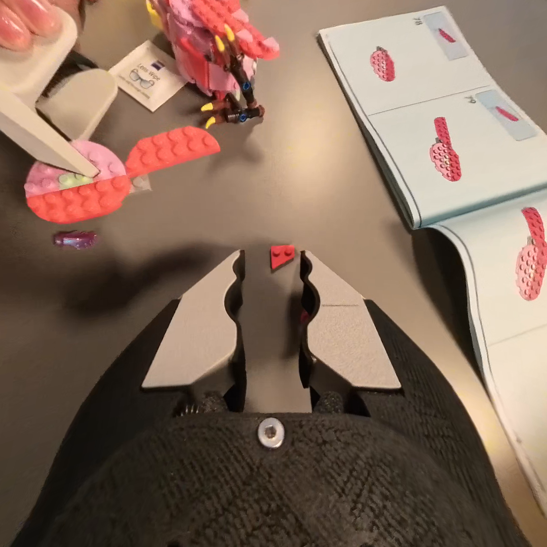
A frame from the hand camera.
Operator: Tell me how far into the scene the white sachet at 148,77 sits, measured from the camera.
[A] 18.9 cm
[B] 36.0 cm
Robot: [A]
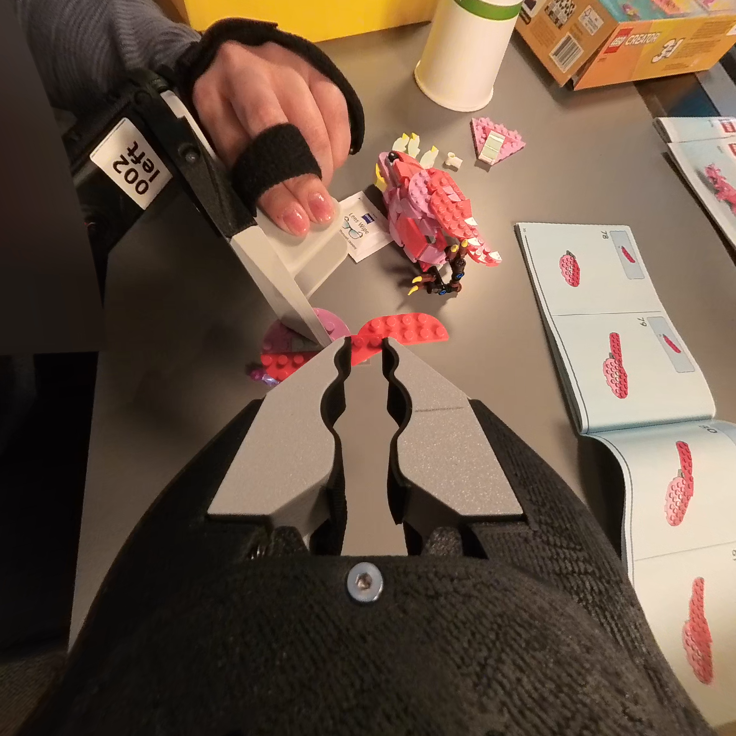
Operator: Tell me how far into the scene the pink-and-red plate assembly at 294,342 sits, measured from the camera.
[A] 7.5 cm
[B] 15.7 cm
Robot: [B]
